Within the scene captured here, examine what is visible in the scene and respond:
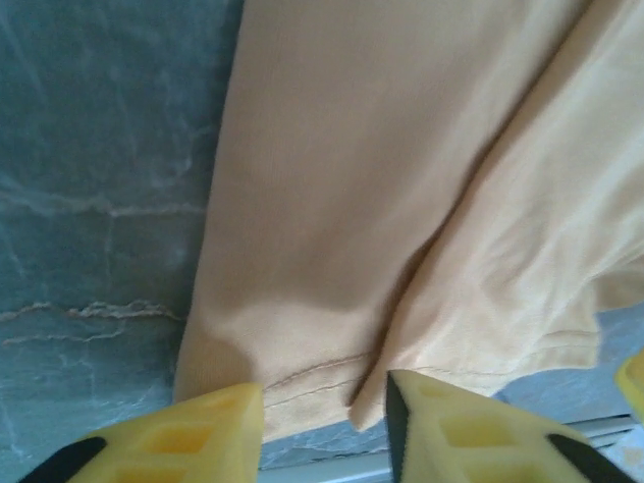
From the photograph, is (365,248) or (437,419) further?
(365,248)

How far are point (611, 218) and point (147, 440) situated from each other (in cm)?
14.7

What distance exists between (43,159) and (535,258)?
0.129 meters

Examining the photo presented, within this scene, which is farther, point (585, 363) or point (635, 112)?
point (585, 363)

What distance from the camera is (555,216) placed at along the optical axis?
114mm

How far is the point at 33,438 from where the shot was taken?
0.295 ft

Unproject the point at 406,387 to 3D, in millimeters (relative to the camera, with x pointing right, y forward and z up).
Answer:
(17, 82, -30)

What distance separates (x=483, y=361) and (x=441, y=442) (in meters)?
0.106

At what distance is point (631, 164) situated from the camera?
0.393 ft

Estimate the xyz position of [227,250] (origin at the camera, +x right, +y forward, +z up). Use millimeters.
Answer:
(-19, 80, -2)

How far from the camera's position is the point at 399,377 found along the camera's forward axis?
8.7cm

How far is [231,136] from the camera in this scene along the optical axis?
67 millimetres

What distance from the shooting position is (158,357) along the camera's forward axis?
91mm

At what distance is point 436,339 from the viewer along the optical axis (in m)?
0.123

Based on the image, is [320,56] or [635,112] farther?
[635,112]

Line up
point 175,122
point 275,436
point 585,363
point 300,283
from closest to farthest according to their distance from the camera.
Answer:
1. point 175,122
2. point 300,283
3. point 275,436
4. point 585,363

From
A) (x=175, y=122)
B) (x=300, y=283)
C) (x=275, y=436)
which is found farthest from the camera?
(x=275, y=436)

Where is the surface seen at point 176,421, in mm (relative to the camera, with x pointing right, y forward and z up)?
(-26, 72, -33)

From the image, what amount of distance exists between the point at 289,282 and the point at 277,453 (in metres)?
0.087

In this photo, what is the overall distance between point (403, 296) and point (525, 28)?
6.8cm

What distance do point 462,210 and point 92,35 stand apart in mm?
81

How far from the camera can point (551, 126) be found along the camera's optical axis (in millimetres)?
94

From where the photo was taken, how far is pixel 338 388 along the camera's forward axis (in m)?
0.120
